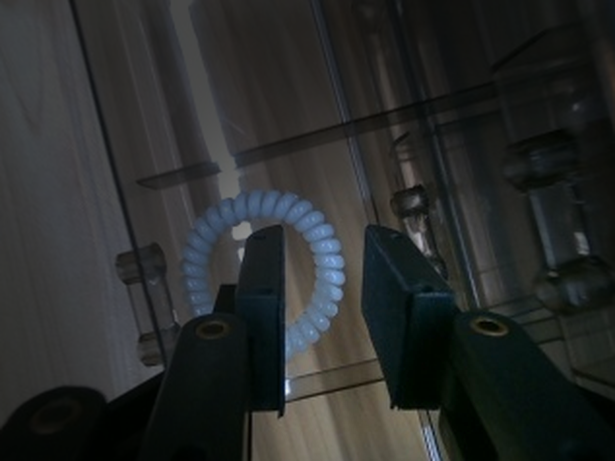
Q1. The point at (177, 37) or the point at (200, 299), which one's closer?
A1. The point at (200, 299).

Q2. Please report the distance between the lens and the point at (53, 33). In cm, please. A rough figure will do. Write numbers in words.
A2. Sixteen centimetres.

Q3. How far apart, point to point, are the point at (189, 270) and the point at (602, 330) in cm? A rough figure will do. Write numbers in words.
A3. Ten centimetres.

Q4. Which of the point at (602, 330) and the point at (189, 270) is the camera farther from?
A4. The point at (189, 270).

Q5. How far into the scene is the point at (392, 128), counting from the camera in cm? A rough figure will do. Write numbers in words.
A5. Seventeen centimetres.

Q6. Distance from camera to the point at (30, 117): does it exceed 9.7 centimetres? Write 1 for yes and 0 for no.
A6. 1

